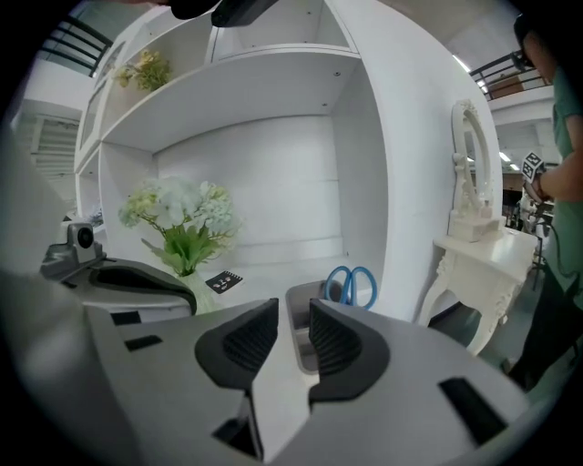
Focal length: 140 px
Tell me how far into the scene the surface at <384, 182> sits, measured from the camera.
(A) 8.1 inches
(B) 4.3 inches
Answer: (A)
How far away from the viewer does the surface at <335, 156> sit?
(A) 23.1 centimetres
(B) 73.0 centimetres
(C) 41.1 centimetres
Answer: (C)
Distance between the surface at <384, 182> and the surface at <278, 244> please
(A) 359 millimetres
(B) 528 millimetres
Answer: (A)
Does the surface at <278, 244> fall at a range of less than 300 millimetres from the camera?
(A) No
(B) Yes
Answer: (A)
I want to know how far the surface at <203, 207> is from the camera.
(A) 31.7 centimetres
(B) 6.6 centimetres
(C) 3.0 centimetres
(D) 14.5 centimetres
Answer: (D)
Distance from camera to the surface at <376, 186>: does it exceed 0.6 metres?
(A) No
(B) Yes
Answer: (A)
